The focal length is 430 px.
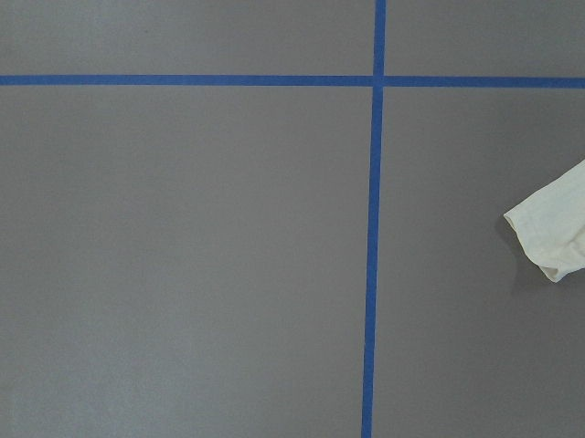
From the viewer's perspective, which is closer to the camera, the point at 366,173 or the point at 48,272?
the point at 366,173

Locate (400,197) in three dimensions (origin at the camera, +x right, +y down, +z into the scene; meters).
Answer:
(0.103, -0.023, 0.408)

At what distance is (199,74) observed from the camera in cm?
41.4

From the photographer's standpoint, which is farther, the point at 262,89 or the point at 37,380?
the point at 37,380

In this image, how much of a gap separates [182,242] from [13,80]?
0.779 ft

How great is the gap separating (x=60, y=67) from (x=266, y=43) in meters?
0.21

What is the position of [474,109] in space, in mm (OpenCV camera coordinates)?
(170, -106, 398)

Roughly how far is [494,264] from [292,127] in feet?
0.77

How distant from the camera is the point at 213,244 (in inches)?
16.64

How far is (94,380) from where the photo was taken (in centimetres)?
43.8

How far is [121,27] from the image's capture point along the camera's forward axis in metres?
0.42

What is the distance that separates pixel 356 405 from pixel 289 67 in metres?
0.34

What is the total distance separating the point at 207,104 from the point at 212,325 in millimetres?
219

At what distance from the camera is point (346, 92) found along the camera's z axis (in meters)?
0.41

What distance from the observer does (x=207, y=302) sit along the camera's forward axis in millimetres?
427

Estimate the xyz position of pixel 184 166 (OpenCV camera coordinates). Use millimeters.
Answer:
(-107, -54, 420)

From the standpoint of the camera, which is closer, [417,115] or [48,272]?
[417,115]

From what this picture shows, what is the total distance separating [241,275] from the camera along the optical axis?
0.42 meters

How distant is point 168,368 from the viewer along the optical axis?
0.43 m

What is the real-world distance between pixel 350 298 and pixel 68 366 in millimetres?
300

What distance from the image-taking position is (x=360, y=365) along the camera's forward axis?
41.9cm
